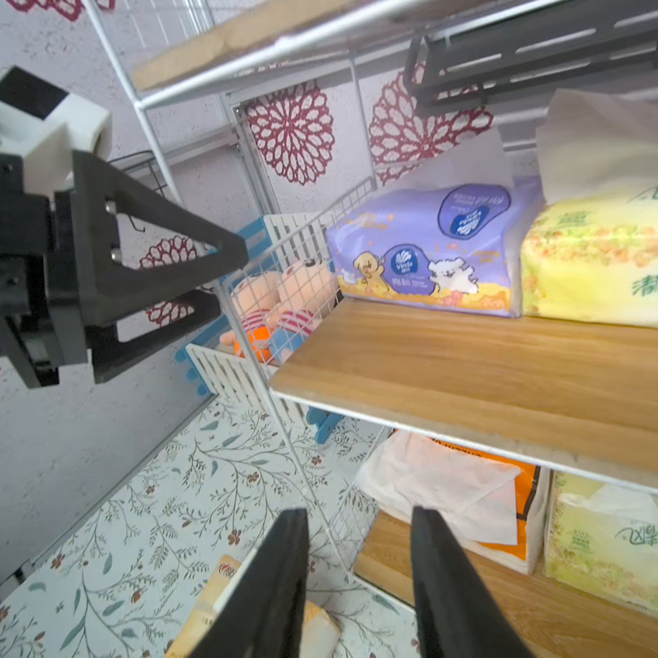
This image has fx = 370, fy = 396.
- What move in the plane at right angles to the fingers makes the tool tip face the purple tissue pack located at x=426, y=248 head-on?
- 4.2 cm to the right, 2.3 cm up.
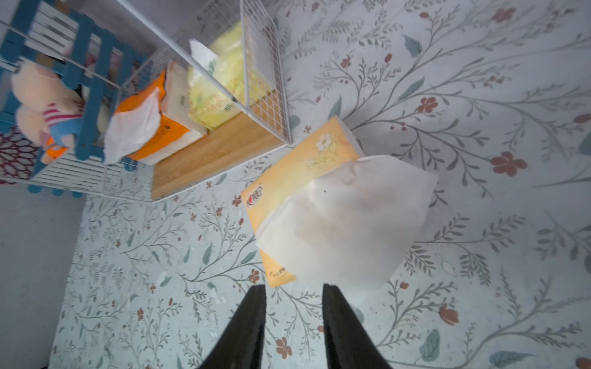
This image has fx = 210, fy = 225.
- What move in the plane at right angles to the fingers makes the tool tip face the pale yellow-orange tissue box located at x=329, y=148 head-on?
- 2.9 cm to the right, 3.4 cm up.
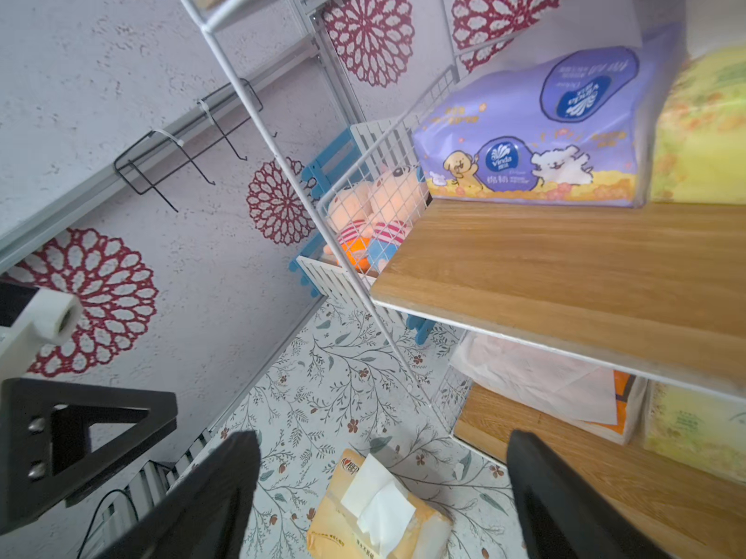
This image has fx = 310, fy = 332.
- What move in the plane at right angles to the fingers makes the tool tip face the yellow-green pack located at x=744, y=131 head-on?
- 15.1 cm to the right, 7.9 cm up.
